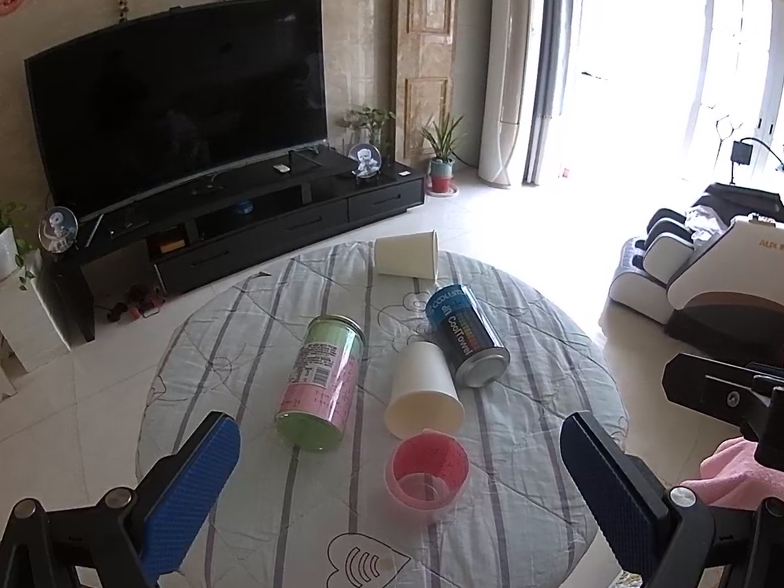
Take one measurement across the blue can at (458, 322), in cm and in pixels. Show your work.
Real span ≈ 12.3 cm
Endpoints: (440, 289), (490, 381)
Span in the image = √((490 - 440)² + (381 - 289)²) = 105 px
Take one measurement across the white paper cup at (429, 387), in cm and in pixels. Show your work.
Real span ≈ 5.7 cm
Endpoints: (391, 391), (454, 386)
Span in the image = √((454 - 391)² + (391 - 386)²) = 63 px
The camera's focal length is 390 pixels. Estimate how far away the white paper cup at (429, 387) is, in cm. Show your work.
Distance from the camera = focal length · real span / span in the image = 390 · 5.7 / 63 = 35.3 cm
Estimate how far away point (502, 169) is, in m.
2.677
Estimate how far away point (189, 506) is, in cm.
7.6
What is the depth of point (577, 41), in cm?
218.5
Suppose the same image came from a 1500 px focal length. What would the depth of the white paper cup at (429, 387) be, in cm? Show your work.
Distance from the camera = focal length · real span / span in the image = 1500 · 5.7 / 63 = 135.7 cm
